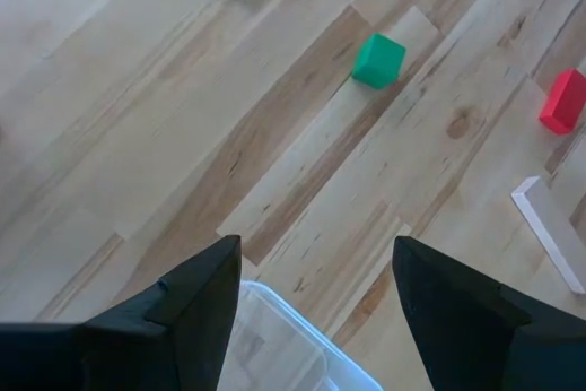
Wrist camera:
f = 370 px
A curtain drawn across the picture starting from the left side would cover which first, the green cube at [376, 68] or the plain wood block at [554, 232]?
The green cube.
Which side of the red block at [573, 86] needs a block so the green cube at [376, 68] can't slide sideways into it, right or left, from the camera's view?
Left.
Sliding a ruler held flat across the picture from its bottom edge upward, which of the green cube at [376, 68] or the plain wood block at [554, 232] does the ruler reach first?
The plain wood block.
